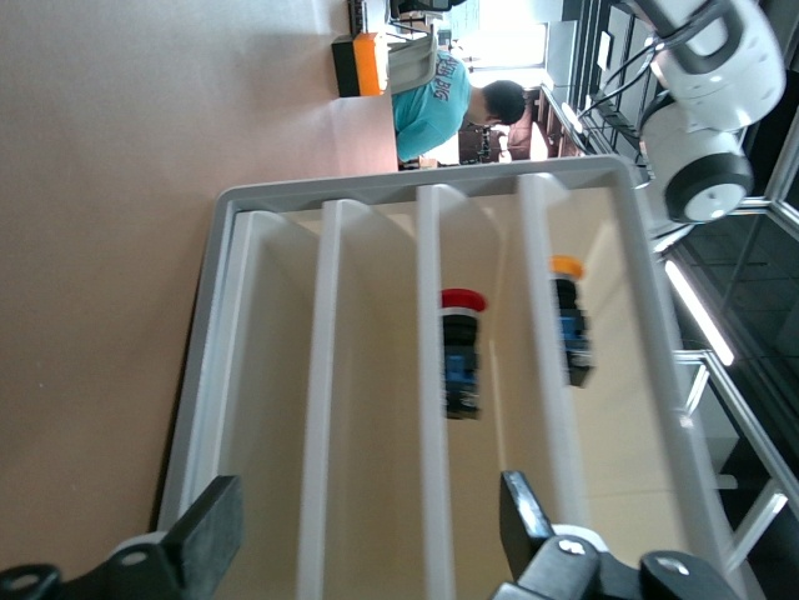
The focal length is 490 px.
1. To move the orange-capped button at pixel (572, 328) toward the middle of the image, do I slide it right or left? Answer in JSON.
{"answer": "left"}
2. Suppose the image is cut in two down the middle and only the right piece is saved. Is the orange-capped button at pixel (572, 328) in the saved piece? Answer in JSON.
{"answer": "yes"}
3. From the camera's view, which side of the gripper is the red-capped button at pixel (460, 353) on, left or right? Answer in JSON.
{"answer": "right"}
